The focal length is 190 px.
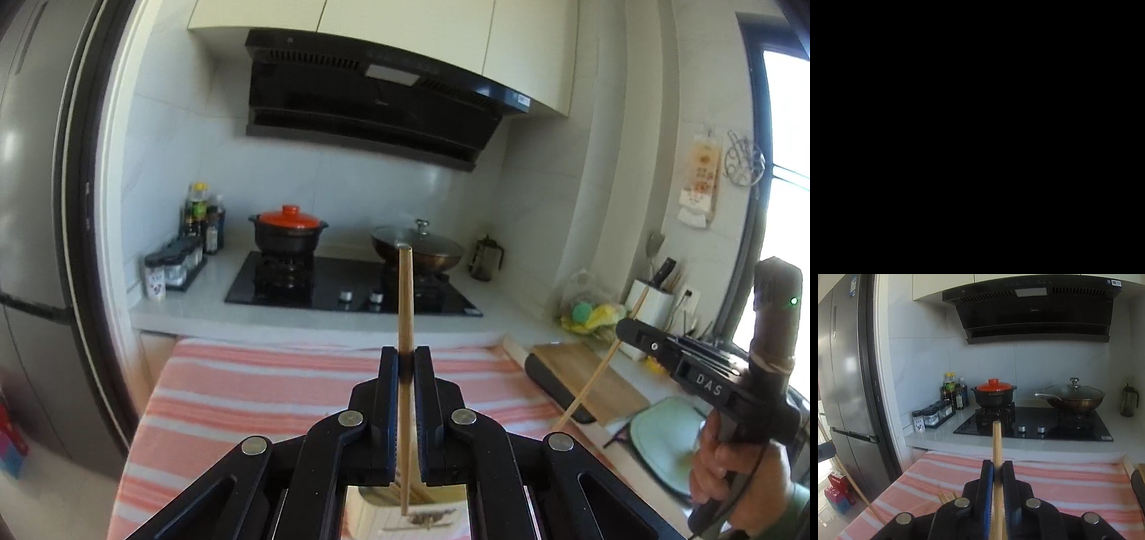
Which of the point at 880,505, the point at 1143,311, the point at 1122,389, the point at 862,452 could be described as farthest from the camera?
the point at 862,452

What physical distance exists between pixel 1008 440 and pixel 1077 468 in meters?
0.318

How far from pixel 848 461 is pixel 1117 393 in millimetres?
2103

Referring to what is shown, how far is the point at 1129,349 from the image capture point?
88.9 centimetres

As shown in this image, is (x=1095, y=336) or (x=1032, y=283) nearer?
(x=1032, y=283)

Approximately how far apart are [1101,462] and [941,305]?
130.5cm

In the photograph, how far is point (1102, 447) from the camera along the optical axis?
0.635 metres

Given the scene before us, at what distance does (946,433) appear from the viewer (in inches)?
36.64

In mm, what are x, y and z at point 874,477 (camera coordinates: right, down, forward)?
(-760, 481, 1111)

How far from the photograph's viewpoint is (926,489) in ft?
1.984

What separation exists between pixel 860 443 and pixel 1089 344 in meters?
1.601

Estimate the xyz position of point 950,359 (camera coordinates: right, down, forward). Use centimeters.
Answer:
(-23.0, -35.2, 134.8)

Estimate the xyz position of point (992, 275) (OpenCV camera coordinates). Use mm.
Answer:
(37, -618, 734)

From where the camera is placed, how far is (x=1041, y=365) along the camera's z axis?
3.771 ft

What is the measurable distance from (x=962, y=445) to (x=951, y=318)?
94.6 cm

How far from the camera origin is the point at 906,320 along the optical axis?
2.920 ft

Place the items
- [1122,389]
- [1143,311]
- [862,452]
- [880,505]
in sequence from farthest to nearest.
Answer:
[862,452]
[1122,389]
[1143,311]
[880,505]

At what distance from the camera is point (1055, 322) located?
91.5 centimetres

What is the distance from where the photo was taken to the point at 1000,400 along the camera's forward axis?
0.974 meters

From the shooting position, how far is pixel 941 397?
1266 millimetres

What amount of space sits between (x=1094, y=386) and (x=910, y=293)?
1251 millimetres

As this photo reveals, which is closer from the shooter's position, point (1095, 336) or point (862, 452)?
point (1095, 336)
